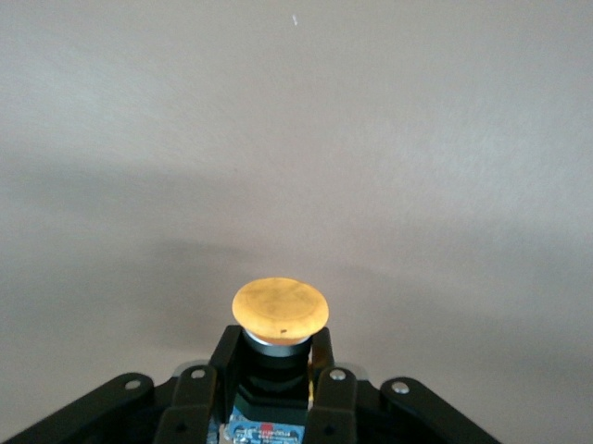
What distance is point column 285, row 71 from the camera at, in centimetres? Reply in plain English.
From the viewpoint of this photo, point column 285, row 71 is 24.6 cm away.
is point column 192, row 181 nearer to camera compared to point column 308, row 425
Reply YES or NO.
NO
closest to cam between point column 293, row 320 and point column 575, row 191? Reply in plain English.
Between point column 293, row 320 and point column 575, row 191, the lens is nearest to point column 293, row 320.
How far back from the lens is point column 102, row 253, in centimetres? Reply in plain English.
Measured from the camera, point column 102, row 253 is 26.5 cm away.
